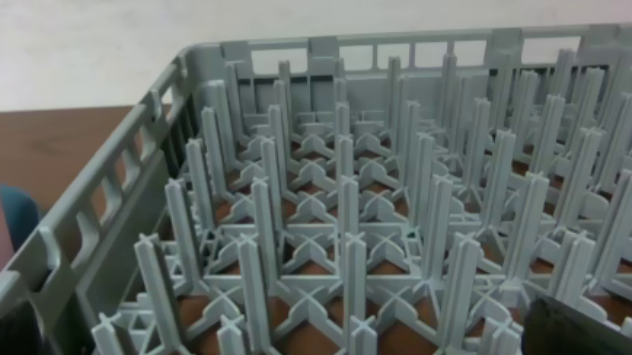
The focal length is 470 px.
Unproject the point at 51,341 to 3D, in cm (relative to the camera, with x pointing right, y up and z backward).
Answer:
(-13.5, -8.4, -23.2)

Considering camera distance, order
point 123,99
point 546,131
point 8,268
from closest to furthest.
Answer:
point 8,268, point 546,131, point 123,99

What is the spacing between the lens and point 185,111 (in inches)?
17.45

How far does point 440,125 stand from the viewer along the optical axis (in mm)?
493

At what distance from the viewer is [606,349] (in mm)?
73

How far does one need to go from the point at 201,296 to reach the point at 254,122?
23.1cm

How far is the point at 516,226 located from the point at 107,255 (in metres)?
0.255

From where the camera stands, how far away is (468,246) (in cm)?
23.9

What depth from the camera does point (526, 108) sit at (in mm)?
464

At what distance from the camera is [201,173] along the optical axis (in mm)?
351

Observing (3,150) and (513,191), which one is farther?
(3,150)

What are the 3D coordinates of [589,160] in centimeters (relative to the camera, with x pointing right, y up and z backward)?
(18.3, 1.2, -33.0)

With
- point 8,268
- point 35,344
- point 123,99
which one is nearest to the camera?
point 35,344

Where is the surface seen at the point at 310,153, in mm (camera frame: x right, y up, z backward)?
(-6, 24, -466)

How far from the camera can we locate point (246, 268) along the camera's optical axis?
255 millimetres

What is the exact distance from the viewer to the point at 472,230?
14.32 inches

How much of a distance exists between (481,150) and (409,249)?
113mm

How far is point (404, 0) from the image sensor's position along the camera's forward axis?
0.550m

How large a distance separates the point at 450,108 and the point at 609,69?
0.162 m

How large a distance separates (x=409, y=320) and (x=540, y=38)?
0.346m

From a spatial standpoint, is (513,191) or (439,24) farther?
(439,24)

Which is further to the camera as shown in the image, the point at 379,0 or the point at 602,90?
the point at 379,0

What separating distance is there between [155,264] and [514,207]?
0.901 feet
